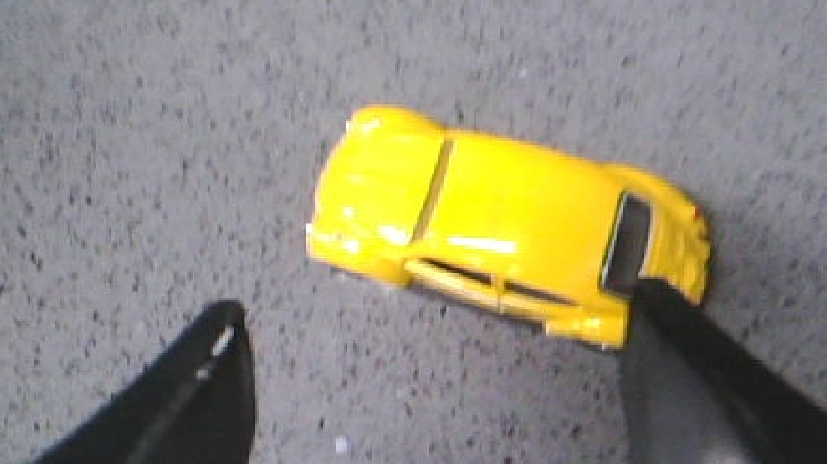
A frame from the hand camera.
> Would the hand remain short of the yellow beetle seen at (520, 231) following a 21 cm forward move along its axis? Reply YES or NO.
NO
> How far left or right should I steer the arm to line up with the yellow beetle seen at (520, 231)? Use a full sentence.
The left/right gap between the gripper fingers and the yellow beetle seen at (520, 231) measures 1.8 cm right.
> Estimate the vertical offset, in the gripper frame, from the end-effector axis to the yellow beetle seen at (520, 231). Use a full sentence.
The TCP, moving up or down in the gripper's frame to center on the yellow beetle seen at (520, 231), needs to go 3.5 cm down.
